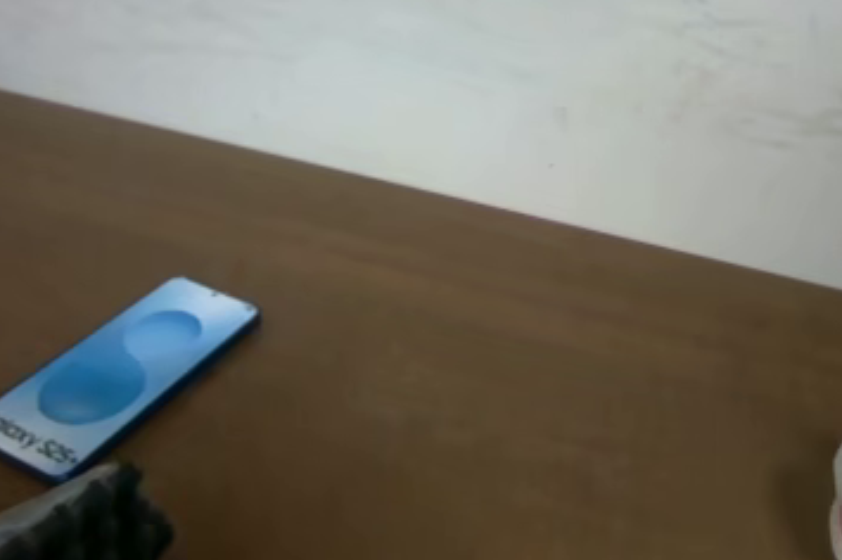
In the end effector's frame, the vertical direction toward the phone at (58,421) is down.
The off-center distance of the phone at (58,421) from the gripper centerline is 0.252 m left.
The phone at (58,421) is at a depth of 0.412 m.
